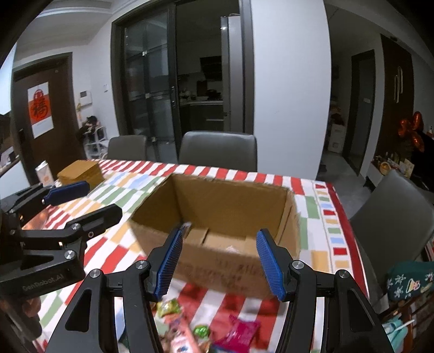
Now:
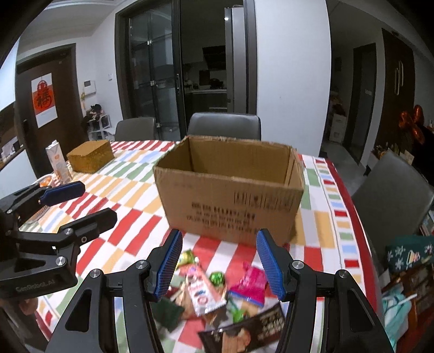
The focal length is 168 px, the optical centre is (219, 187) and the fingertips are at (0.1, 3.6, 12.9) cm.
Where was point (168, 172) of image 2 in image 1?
[143, 230]
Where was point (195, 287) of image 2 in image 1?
[178, 342]
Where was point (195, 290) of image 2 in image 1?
[178, 345]
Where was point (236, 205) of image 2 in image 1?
[219, 268]
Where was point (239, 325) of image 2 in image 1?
out of view
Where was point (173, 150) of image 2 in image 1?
[155, 190]
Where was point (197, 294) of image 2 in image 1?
[179, 350]
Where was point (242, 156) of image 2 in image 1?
[232, 198]
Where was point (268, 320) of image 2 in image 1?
out of view
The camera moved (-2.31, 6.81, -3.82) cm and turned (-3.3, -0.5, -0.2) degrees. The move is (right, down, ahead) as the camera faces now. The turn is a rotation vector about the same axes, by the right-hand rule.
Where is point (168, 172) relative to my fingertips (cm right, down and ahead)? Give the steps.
In image 1: (143, 230)
Lens distortion: too large to triangulate
Estimated depth ≈ 24.5 cm
Right of the camera ≈ -7.8 cm
Down from the camera ≈ -2.2 cm
Offset = (right, down, depth) - fingertips = (-7.8, -2.2, 24.5) - (0.1, 3.6, 12.9) = (-7.9, -5.8, 11.6) cm
Between the fingers? no
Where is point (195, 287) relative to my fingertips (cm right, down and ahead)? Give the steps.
In image 1: (178, 342)
Lens distortion: too large to triangulate
Estimated depth ≈ 20.6 cm
Right of the camera ≈ -3.4 cm
Down from the camera ≈ 14.2 cm
Offset = (right, down, depth) - fingertips = (-3.4, 14.2, 20.6) - (0.1, 3.6, 12.9) = (-3.5, 10.6, 7.7) cm
Between the fingers? no
